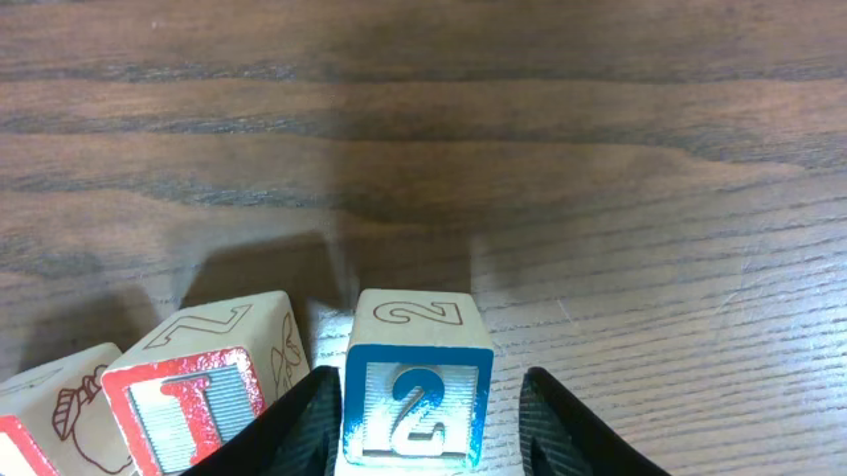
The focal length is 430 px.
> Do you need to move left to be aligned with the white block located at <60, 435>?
Yes.
